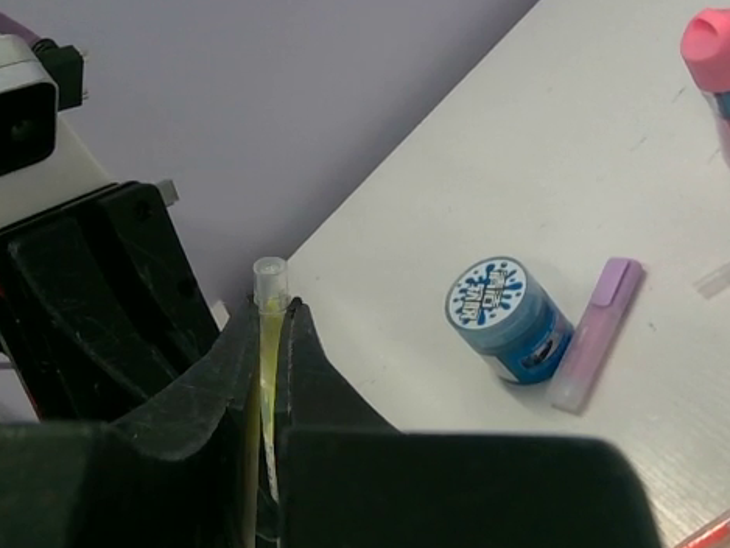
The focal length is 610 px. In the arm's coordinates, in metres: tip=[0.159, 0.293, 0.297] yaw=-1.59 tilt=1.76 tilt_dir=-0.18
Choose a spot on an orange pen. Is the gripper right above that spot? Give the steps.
Orange pen: pixel (721, 533)
Where the gripper would land: below the picture
Gap right in the picture ≈ 0.040 m
Gap up in the picture ≈ 0.049 m
Picture right, in the arm's axes = (cos(yaw), sin(yaw)) = (cos(-1.59), sin(-1.59)) = (-0.019, -1.000)
Picture up, in the arm's axes = (-sin(yaw), cos(yaw)) = (1.000, -0.019)
Move = gap right × picture right + gap up × picture up = 0.040 × (-0.019, -1.000) + 0.049 × (1.000, -0.019) = (0.048, -0.041) m
New position = tip + move = (0.159, 0.293) + (0.048, -0.041) = (0.207, 0.252) m
Length of the move = √(0.048² + (-0.041)²) = 0.063 m
Lined up (within 0.02 m)? 0.063 ≥ 0.02, so no
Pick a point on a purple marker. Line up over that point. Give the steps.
Purple marker: pixel (598, 333)
Where the gripper would land: below the picture
Gap right in the picture ≈ 0.035 m
Gap up in the picture ≈ 0.184 m
Picture right, in the arm's axes = (cos(yaw), sin(yaw)) = (cos(-1.59), sin(-1.59)) = (-0.019, -1.000)
Picture up, in the arm's axes = (-sin(yaw), cos(yaw)) = (1.000, -0.019)
Move = gap right × picture right + gap up × picture up = 0.035 × (-0.019, -1.000) + 0.184 × (1.000, -0.019) = (0.183, -0.038) m
New position = tip + move = (0.159, 0.293) + (0.183, -0.038) = (0.342, 0.255) m
Length of the move = √(0.183² + (-0.038)²) = 0.187 m
Lined up before the move (within 0.02 m)? 0.187 ≥ 0.02, so no
